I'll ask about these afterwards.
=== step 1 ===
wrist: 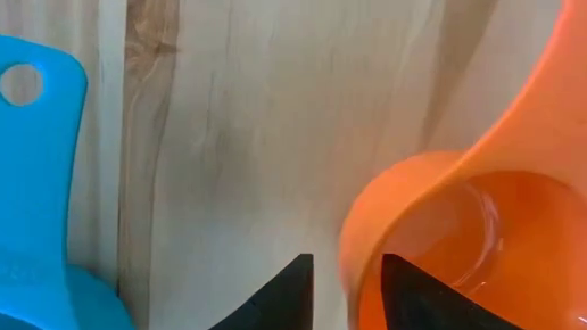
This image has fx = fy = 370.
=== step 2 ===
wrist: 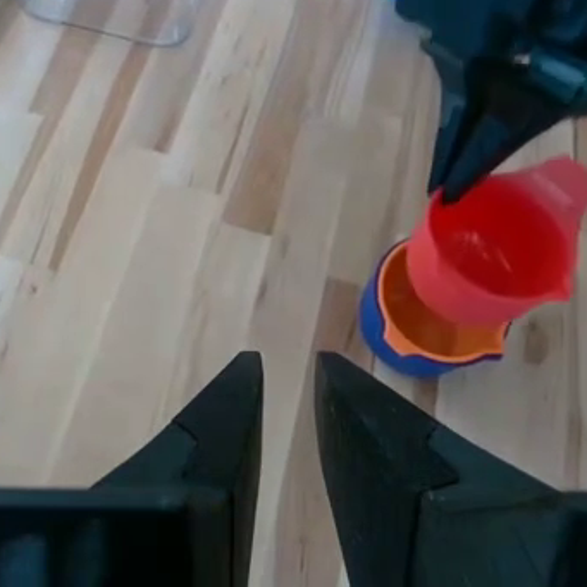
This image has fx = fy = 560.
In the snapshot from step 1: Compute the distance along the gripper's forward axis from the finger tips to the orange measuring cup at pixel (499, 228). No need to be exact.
0.03 metres
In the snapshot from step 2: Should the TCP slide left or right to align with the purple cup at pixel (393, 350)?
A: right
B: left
A
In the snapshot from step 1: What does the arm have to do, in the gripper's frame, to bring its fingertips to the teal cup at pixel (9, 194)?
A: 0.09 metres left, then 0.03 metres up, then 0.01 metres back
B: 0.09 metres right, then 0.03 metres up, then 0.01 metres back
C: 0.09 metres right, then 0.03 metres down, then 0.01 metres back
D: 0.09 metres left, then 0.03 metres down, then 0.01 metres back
A
